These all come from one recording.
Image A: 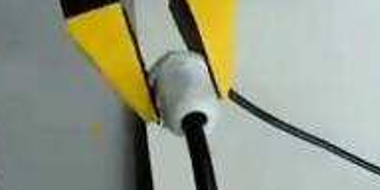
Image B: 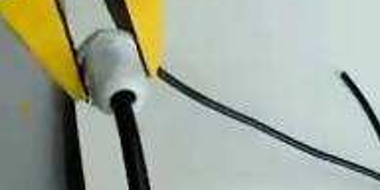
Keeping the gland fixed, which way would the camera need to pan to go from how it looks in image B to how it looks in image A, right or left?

Left

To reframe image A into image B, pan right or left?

Right

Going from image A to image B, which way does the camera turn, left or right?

Right

